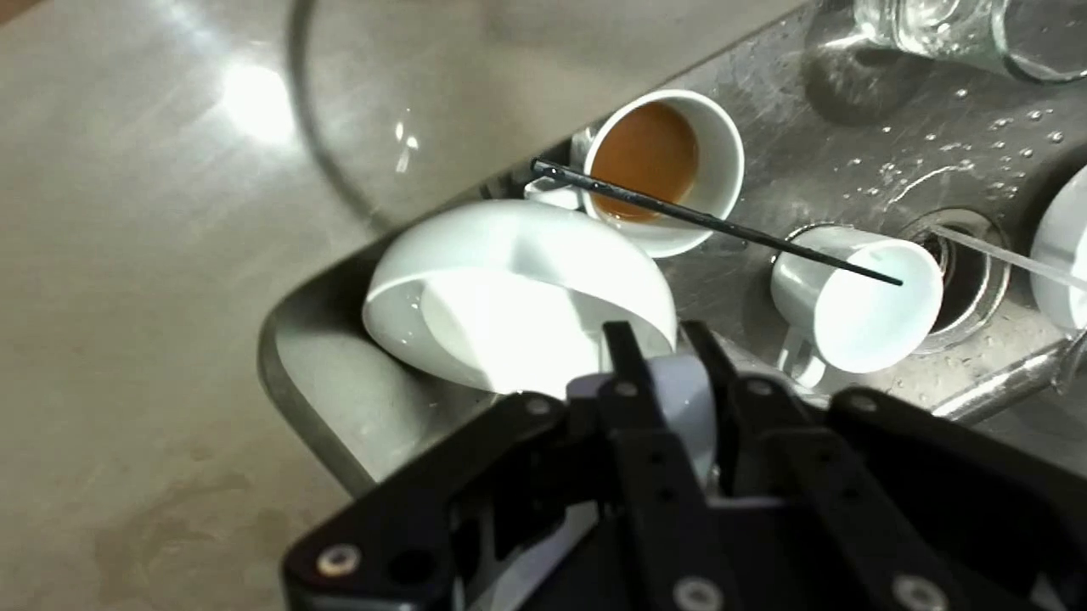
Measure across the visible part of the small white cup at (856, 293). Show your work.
Actual size ≈ 9.2 cm
Opposite edges: (852, 229), (863, 372)
Size in the image = √((863 - 852)² + (372 - 229)²) = 143 px
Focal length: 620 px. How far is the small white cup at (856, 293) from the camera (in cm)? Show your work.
Depth = focal length × actual size / size in the image = 620 × 9.2 / 143 = 39.9 cm
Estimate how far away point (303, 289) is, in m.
0.20
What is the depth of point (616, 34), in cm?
18.2
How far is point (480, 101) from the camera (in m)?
0.18
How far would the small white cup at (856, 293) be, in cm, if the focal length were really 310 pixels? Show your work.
Depth = focal length × actual size / size in the image = 310 × 9.2 / 143 = 19.9 cm
